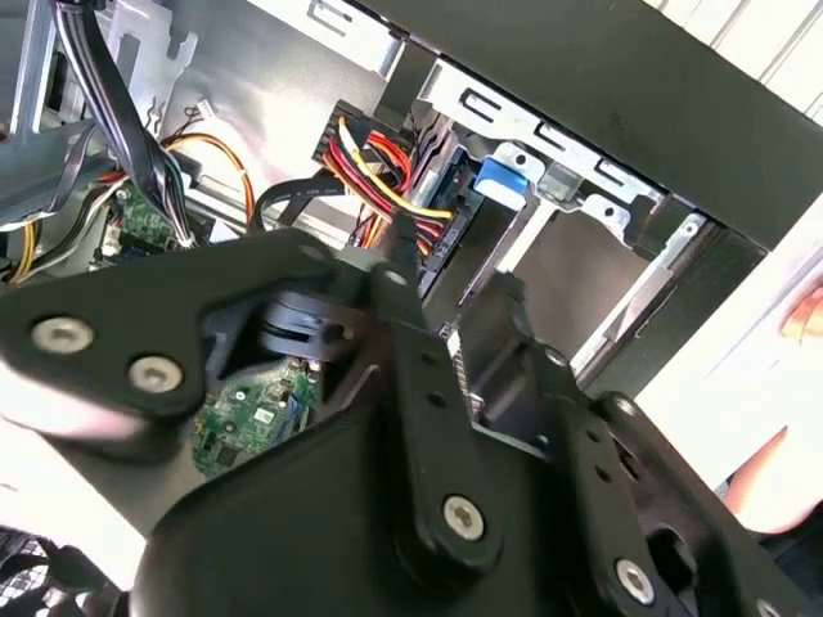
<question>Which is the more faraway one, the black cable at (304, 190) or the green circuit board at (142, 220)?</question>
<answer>green circuit board</answer>
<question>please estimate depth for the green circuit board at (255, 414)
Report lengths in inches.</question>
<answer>15.4</answer>
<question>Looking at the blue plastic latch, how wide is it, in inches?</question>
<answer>0.7</answer>
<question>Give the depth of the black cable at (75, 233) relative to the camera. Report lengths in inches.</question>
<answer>12.6</answer>
